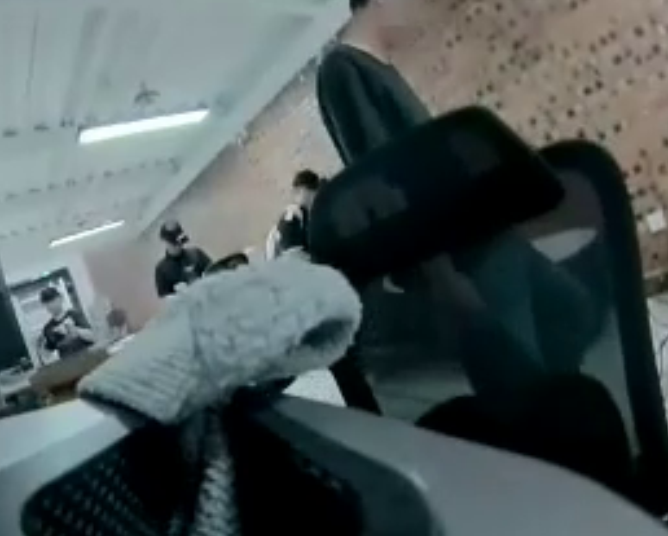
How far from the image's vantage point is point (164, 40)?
2377 millimetres

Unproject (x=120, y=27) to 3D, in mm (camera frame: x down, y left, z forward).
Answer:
(-1582, 1338, 1988)

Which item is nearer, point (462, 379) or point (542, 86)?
point (462, 379)

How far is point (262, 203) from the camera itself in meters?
4.046

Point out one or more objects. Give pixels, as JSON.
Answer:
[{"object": "grey knitted cloth", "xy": [213, 337]}]

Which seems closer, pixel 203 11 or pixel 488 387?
pixel 488 387

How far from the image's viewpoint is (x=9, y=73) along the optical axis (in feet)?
5.799

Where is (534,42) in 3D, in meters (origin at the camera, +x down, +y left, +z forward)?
(-1.228, -1.246, 2.072)

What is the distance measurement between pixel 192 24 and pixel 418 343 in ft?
9.192

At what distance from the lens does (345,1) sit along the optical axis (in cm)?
264.8

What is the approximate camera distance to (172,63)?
106.70 inches

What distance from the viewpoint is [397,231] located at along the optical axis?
23.46 inches

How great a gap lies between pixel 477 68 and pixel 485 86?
12.5 centimetres

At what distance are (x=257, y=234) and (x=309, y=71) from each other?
6.123 ft

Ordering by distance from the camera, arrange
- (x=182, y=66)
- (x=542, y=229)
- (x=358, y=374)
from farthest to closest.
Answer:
(x=182, y=66) → (x=358, y=374) → (x=542, y=229)

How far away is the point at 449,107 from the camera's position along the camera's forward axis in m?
2.555

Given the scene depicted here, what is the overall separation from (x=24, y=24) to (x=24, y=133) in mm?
1297

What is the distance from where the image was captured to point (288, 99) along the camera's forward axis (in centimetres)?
334.7
